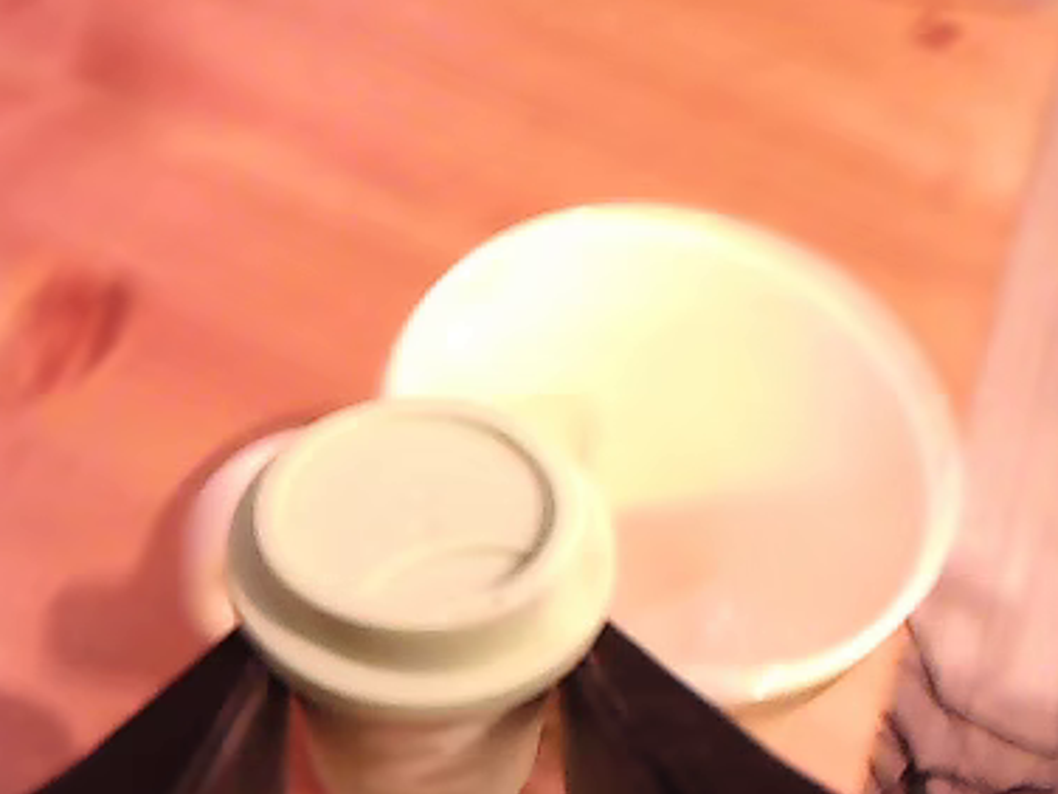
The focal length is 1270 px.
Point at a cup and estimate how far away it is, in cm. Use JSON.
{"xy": [417, 547], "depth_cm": 11.2}
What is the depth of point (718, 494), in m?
0.216
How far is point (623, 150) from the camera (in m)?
0.349
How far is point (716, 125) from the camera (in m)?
0.358
